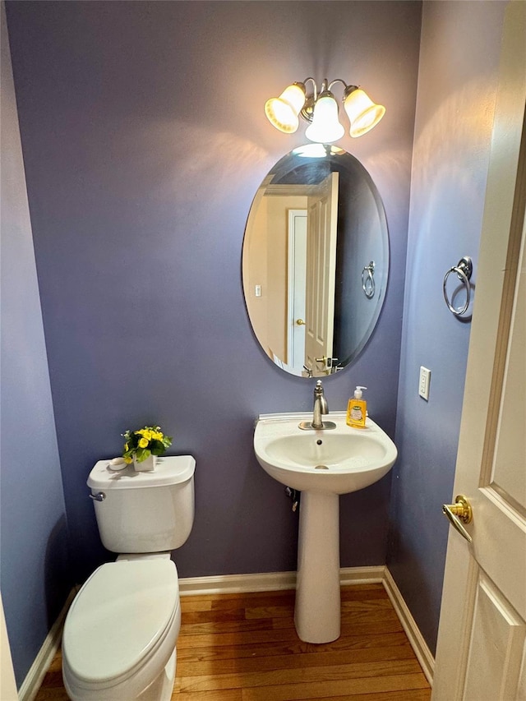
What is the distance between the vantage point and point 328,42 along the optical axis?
1372mm

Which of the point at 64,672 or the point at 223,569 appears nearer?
the point at 64,672

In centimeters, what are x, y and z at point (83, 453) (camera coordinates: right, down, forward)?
(-73, 42, 161)

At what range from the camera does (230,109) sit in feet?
4.58

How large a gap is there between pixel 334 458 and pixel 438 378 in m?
0.51

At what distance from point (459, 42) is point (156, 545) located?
1969mm

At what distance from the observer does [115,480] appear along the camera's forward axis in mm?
1458

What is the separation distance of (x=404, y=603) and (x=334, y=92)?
2.01 metres

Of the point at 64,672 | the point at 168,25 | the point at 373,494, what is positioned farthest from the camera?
the point at 373,494

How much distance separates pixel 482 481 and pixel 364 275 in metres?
0.97

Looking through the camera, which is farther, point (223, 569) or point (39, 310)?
point (223, 569)

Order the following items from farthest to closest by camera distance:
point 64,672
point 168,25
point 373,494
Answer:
1. point 373,494
2. point 168,25
3. point 64,672

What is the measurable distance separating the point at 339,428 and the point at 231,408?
444mm

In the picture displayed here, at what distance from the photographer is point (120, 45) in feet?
4.39

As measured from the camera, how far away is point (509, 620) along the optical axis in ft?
2.31

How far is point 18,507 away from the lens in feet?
4.27

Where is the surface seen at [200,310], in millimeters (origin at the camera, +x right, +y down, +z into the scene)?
(-240, -156, 1528)

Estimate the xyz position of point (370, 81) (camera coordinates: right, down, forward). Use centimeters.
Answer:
(38, -96, 141)

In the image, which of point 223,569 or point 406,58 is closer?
point 406,58

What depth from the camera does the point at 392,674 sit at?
1.44 meters

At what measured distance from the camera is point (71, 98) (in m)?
1.35

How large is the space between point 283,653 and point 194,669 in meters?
0.34

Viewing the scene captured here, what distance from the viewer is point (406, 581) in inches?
63.7
